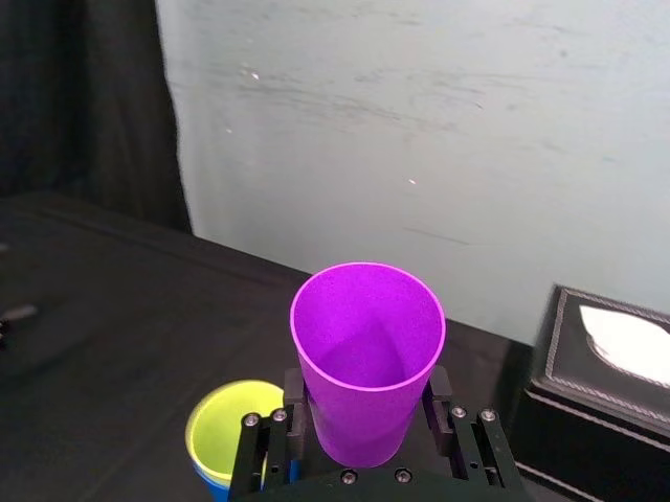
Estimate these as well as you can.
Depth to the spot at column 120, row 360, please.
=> 405 millimeters
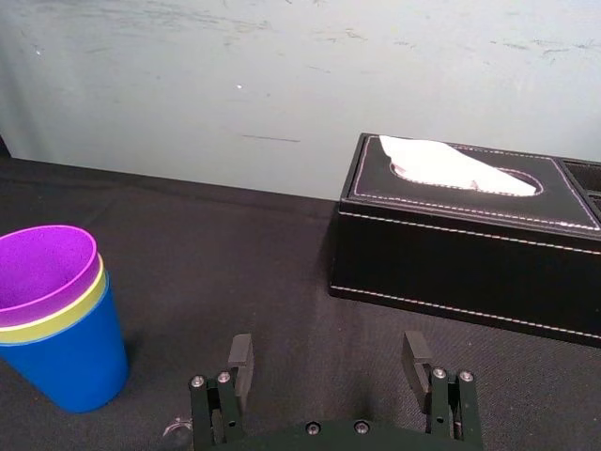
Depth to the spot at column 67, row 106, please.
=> 747 millimeters
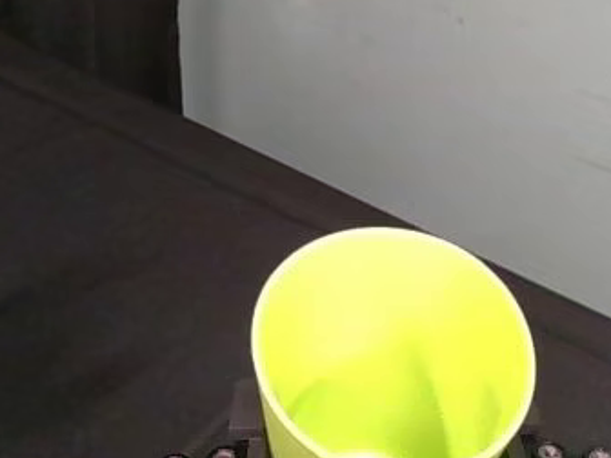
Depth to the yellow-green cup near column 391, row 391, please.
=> 188 millimeters
